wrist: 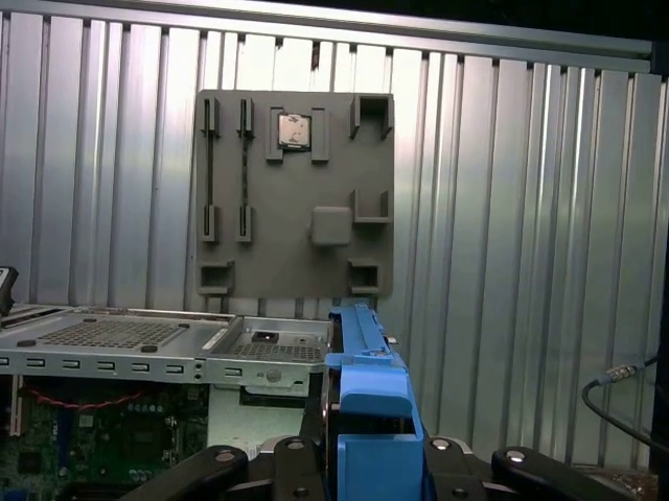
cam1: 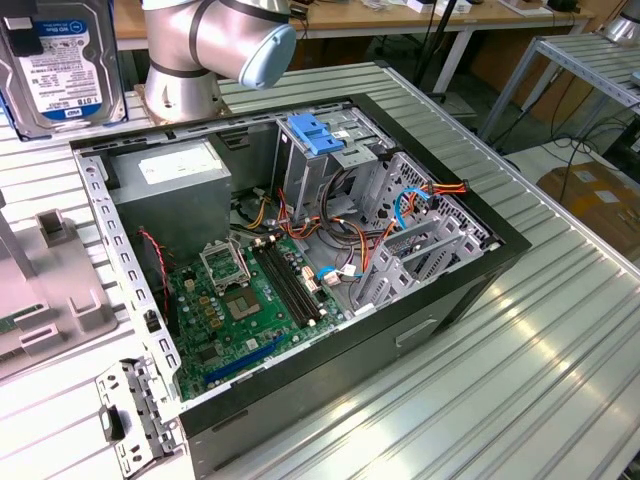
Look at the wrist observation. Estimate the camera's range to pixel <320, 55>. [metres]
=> 0.441 meters
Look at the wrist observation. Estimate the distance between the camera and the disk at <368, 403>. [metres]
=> 0.108 meters
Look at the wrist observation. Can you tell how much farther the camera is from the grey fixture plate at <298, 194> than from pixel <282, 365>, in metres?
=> 0.160 meters
